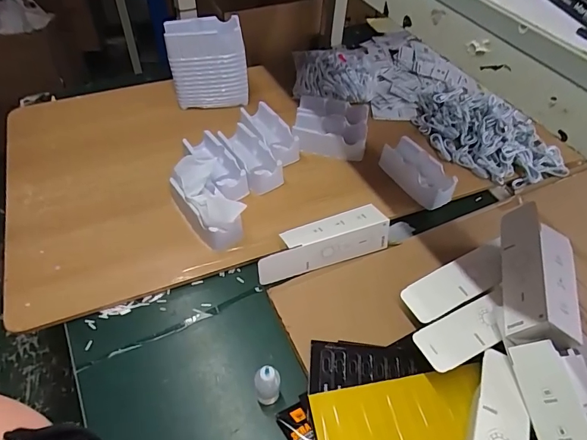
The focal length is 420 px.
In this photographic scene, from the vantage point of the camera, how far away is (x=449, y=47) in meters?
0.404

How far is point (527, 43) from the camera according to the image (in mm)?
310

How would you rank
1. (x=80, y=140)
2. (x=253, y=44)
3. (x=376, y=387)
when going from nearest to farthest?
(x=376, y=387) → (x=80, y=140) → (x=253, y=44)

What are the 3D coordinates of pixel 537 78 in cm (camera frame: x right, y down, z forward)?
(18.2, -10.6, 31.1)

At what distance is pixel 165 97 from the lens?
0.991m

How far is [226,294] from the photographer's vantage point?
0.704 metres

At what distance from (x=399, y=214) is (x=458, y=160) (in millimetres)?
219

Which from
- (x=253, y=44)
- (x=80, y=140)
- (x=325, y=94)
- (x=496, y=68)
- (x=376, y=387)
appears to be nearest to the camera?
(x=496, y=68)

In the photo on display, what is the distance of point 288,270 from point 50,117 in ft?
2.212

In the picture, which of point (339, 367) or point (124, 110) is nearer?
point (339, 367)

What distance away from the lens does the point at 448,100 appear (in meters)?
1.022

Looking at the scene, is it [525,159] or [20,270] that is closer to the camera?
[20,270]

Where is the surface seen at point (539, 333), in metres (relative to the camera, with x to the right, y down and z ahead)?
(0.314, 0.145, 0.531)

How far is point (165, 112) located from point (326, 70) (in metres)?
0.409

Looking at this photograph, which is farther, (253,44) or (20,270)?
(253,44)

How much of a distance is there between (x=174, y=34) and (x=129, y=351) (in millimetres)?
610

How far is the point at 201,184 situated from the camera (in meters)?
0.745

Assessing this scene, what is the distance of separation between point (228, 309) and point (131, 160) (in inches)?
15.83

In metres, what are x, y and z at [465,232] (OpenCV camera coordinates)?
(0.331, 0.023, 0.798)

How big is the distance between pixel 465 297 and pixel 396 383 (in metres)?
0.168

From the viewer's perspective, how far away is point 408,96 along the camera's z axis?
1083mm

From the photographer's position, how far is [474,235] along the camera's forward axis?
2.597 feet

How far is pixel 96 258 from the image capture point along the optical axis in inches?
28.33
